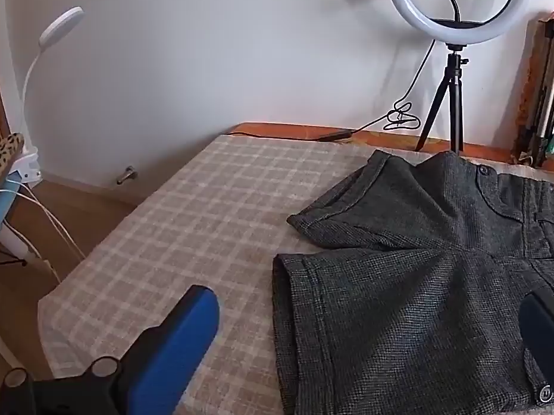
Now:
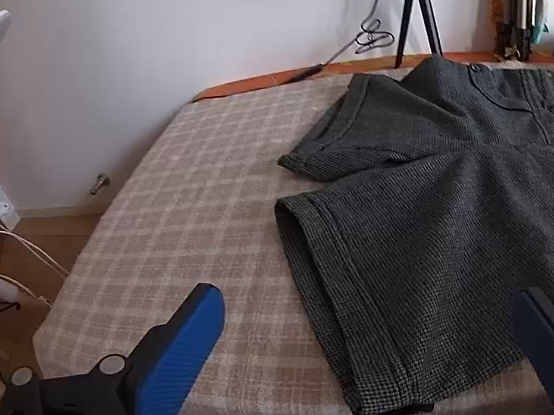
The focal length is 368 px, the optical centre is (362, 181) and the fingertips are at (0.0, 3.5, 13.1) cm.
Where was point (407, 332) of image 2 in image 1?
[346, 389]
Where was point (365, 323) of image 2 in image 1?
[317, 373]
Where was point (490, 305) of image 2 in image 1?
[421, 386]
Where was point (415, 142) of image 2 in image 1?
[406, 233]
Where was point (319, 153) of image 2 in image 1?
[323, 221]
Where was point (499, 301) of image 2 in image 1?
[430, 384]
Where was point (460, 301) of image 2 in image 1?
[399, 377]
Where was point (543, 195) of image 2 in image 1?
[500, 305]
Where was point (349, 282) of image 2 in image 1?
[315, 338]
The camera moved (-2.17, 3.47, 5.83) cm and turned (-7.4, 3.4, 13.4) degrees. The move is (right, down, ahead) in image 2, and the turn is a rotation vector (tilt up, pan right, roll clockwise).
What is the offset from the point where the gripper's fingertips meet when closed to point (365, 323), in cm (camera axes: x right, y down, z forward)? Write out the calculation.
In image 1: (317, 373)
Lens distortion: significant, but it mostly cancels in the depth
Without the rotation = (317, 373) rotated by (7.4, -3.4, -13.4) degrees = (336, 324)
Shift in x = 336 − 365 = -29 px
Pixels from centre = 336 − 362 = -26 px
Depth = (focal length × move right − pixels from centre × move ahead) ÷ shift = (368 × (-2.17) − (-26) × 5.83) ÷ (-29) = (-798.56 − (-151.58)) ÷ (-29) = -646.98 ÷ (-29) = 22.3 cm
Right of the camera ≈ 0.2 cm
Down from the camera ≈ 9.1 cm
Offset = (right, down, depth) − fingertips = (0.2, 9.1, 22.3) − (0.0, 3.5, 13.1) = (0.2, 5.6, 9.2) cm
Between the fingers? no
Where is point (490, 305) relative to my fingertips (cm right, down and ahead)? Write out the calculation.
In image 1: (421, 386)
Lens distortion: significant, but it mostly cancels in the depth
Without the rotation = (421, 386) rotated by (7.4, -3.4, -13.4) degrees = (434, 311)
Shift in x = 434 − 490 = -56 px
Pixels from centre = 434 − 362 = 72 px
Depth = (focal length × move right − pixels from centre × move ahead) ÷ shift = (368 × (-2.17) − 72 × 5.83) ÷ (-56) = (-798.56 − 419.76) ÷ (-56) = -1218.32 ÷ (-56) = 21.8 cm
Right of the camera ≈ 8.3 cm
Down from the camera ≈ 8.0 cm
Offset = (right, down, depth) − fingertips = (8.3, 8.0, 21.8) − (0.0, 3.5, 13.1) = (8.3, 4.5, 8.7) cm
Between the fingers? no
